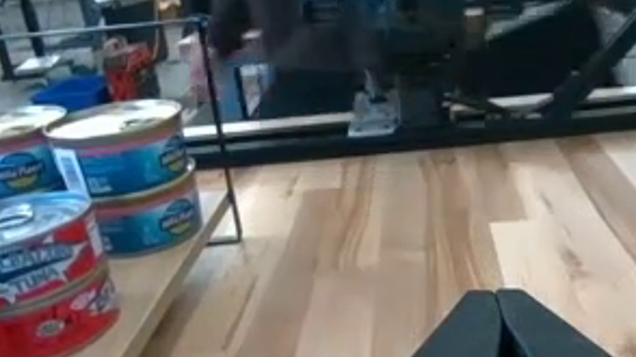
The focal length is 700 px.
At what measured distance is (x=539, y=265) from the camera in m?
0.473

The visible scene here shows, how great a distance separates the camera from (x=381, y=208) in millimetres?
617

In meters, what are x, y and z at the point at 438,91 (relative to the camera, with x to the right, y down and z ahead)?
(0.128, -0.091, 0.733)

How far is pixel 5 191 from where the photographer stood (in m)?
0.495

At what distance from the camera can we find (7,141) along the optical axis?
492mm

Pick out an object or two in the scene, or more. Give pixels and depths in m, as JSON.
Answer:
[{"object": "cans", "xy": [3, 243], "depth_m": 0.359}]

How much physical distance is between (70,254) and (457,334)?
1.046ft

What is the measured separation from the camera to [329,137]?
0.794 meters

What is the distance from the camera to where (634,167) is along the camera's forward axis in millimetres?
614

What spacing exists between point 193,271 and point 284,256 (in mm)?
69

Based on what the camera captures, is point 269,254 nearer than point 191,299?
No

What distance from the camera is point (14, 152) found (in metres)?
0.492

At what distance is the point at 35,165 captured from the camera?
498mm

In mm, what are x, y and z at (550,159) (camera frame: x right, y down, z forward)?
(229, -20, 667)

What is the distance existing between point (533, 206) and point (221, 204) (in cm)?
25.1

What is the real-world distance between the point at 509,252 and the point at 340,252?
130 mm

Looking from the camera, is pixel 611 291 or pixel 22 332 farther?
pixel 611 291

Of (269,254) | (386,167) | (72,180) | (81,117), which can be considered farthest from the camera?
(386,167)
